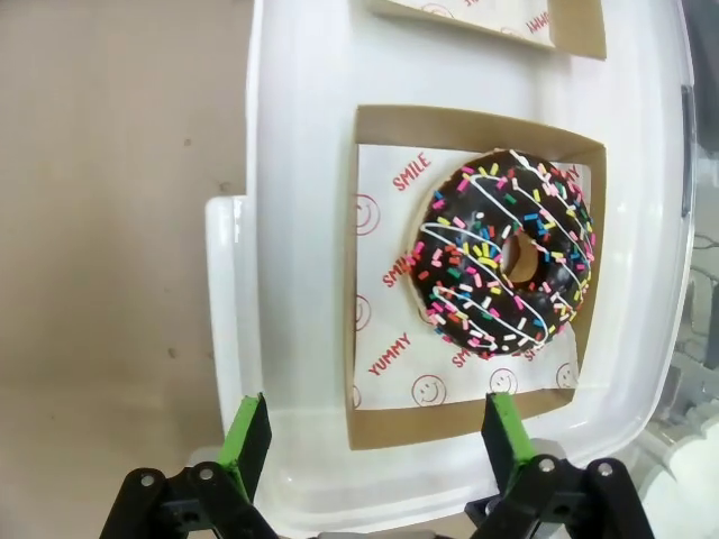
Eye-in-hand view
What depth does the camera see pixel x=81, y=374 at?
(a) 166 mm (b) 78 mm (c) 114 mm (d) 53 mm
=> a
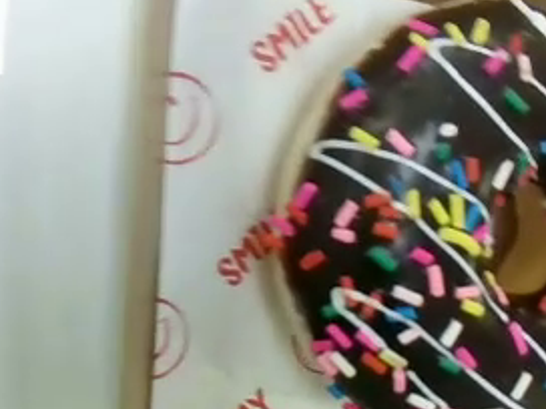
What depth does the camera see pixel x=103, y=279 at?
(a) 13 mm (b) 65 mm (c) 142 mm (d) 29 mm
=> c
